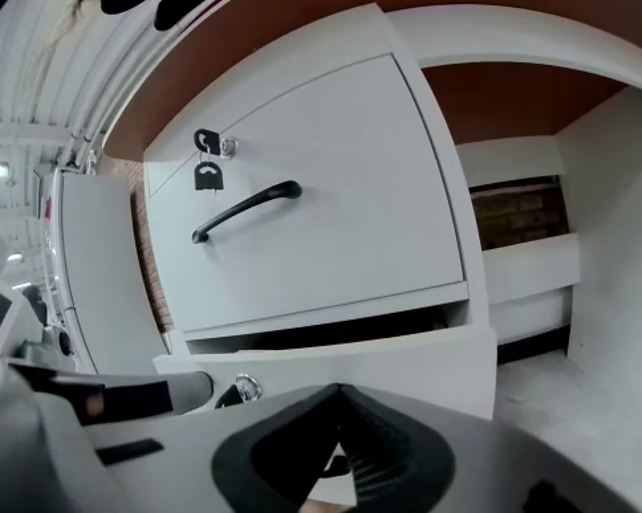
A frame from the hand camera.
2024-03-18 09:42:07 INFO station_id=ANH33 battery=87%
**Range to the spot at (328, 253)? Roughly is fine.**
Approx. 14 cm

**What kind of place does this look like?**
It looks like an indoor room with exposed brick and a white ceiling with pipes.

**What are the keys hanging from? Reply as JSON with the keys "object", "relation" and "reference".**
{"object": "keys", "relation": "in", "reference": "drawer lock"}

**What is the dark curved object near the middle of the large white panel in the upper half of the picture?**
It is a black pull handle.

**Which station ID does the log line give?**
ANH33

